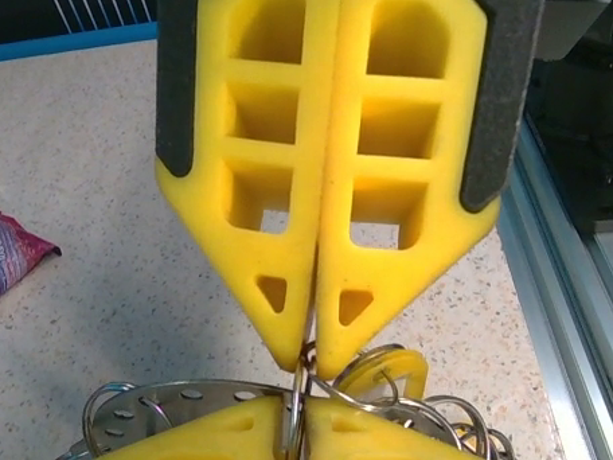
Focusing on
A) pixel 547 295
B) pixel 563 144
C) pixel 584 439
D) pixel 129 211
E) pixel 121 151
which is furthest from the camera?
pixel 121 151

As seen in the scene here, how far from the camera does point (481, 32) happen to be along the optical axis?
0.069 meters

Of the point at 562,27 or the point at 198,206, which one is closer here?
the point at 198,206

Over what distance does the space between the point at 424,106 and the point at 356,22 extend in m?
0.014

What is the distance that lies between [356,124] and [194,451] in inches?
1.98

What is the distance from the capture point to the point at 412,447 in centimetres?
7.3

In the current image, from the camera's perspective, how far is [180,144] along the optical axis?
0.246ft

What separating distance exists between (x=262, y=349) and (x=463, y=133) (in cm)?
24.7

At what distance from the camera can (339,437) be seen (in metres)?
0.074

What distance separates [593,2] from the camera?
10.6 centimetres

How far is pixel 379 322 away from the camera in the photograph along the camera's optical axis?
7.8 centimetres

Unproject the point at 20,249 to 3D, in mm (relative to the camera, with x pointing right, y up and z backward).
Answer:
(-200, -14, -357)

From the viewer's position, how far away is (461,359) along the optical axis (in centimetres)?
27.9

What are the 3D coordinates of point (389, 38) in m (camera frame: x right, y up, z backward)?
(0.012, 0.028, -0.076)

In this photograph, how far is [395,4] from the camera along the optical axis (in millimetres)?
70

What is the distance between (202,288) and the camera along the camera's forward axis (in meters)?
0.337

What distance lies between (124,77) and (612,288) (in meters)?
0.483

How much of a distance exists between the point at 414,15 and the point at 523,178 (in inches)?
12.98

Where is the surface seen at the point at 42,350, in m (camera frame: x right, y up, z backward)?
(-0.166, -0.075, -0.319)

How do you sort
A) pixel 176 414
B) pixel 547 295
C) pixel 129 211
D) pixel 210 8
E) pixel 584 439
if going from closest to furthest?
pixel 210 8, pixel 176 414, pixel 584 439, pixel 547 295, pixel 129 211

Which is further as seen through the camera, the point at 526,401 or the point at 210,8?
the point at 526,401

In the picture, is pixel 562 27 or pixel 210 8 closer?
pixel 210 8

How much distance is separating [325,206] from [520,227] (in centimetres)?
29.7
